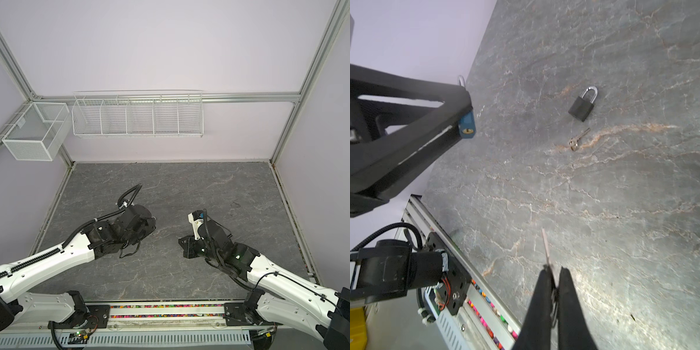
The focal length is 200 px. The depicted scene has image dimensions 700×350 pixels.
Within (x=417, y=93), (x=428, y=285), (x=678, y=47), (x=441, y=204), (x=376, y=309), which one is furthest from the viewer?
(x=376, y=309)

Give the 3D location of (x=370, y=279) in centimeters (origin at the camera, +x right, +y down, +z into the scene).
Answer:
(-22.8, 14.7, 33.9)

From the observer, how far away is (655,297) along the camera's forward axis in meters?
0.18

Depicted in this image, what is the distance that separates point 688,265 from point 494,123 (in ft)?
1.36

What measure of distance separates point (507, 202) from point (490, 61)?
395 millimetres

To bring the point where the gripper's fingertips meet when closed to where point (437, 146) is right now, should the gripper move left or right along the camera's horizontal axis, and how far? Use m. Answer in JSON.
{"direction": "left", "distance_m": 0.076}

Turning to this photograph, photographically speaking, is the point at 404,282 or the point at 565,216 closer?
the point at 565,216

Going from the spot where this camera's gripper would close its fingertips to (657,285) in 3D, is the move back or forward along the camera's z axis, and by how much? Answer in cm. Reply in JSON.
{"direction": "forward", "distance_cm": 8.9}

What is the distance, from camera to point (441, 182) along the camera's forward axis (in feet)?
1.91

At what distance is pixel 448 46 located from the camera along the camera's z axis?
62.6 cm

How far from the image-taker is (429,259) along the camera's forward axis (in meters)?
0.41

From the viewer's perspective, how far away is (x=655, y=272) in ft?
0.61

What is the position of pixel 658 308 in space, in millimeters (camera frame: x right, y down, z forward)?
(132, 123, 180)

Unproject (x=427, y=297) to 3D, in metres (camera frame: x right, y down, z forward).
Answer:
(-0.211, 0.253, 0.480)

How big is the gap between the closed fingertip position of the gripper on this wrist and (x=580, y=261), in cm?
17.3

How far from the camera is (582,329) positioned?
0.06 metres

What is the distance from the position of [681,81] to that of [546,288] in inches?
10.34

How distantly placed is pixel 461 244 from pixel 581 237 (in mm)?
285

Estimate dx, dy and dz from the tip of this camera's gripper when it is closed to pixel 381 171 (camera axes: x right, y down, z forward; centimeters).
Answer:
(-9.0, -4.9, 2.5)

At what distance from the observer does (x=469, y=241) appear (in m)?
0.42

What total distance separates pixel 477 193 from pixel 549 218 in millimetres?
205

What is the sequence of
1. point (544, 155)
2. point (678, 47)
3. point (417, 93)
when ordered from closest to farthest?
point (417, 93), point (678, 47), point (544, 155)

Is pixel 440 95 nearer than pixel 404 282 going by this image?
Yes

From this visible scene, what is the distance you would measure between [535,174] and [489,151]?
0.509 feet

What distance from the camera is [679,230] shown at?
180 mm

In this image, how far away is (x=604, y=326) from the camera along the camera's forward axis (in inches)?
8.34

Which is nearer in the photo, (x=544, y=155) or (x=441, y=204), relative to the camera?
(x=544, y=155)
